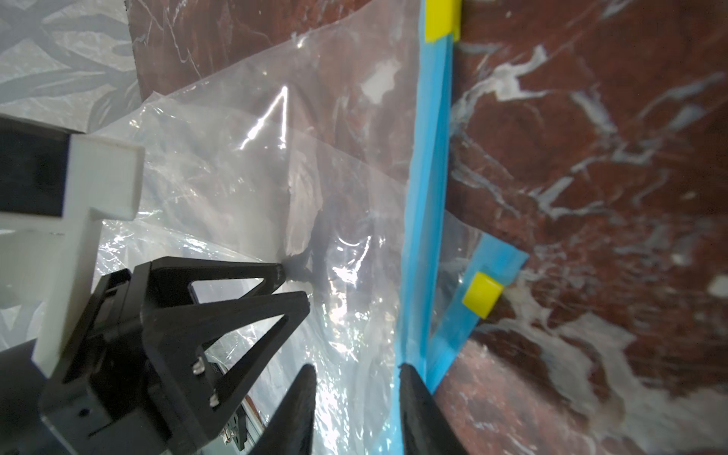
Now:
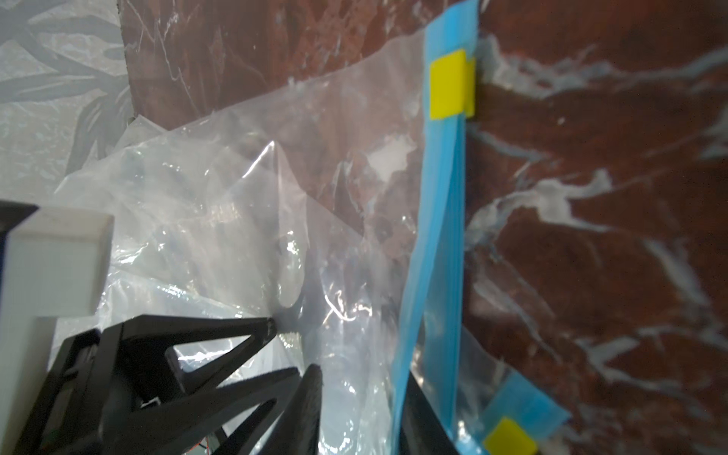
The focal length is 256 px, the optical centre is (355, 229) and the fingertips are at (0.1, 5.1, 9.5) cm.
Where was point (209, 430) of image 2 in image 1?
[232, 327]
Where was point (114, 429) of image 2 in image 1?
[152, 315]
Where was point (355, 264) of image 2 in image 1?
[355, 188]
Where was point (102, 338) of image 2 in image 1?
[133, 275]
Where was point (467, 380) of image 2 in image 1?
[449, 259]
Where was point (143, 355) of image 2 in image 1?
[168, 287]
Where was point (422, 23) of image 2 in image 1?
out of view
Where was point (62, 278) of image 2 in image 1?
[114, 179]
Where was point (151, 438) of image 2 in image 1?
[184, 320]
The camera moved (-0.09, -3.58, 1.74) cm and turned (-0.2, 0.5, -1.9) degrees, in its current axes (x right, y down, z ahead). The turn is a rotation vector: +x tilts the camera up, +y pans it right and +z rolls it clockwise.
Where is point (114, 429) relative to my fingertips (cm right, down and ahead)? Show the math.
Match in image 1: (152, 315)
Lens distortion: small
Corrected for the turn = (152, 315) rotated by (0.2, -0.5, 1.9) degrees = (146, 308)
Parallax in y = 308 − 429 = -121 px
Pixels from centre = 308 − 229 = 79 px
Depth = (focal length × move down − pixels from centre × move ahead) / parallax = (256 × (-3.58) − 79 × 1.74) / (-121) = (-916.48 − 137.46) / (-121) = -1053.94 / (-121) = 8.7 cm
Right of the camera ≈ -8.2 cm
Down from the camera ≈ 6.4 cm
From the fingertips = (right, down, depth) − fingertips = (-8.2, 6.4, 8.7) − (0.1, 5.1, 9.5) = (-8.3, 1.3, -0.8) cm
Between the fingers? no
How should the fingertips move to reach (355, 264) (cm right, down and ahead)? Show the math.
Match in image 1: (355, 188)
Lens distortion: small
Corrected for the turn = (355, 188) rotated by (0.2, -0.5, 1.9) degrees = (354, 187)
Parallax in y = 187 − 264 = -77 px
Pixels from centre = 187 − 229 = -42 px
Depth = (focal length × move down − pixels from centre × move ahead) / parallax = (256 × (-3.58) − (-42) × 1.74) / (-77) = (-916.48 − (-73.08)) / (-77) = -843.4 / (-77) = 11.0 cm
Right of the camera = (x − centre x) × depth / focal length = (355 − 355) × 11.0 / 256 = 0.0 cm
Down from the camera = (y − centre y) × depth / focal length = (264 − 229) × 11.0 / 256 = 1.5 cm
From the fingertips = (right, down, depth) − fingertips = (0.0, 1.5, 11.0) − (0.1, 5.1, 9.5) = (-0.1, -3.6, 1.5) cm
Between the fingers? no
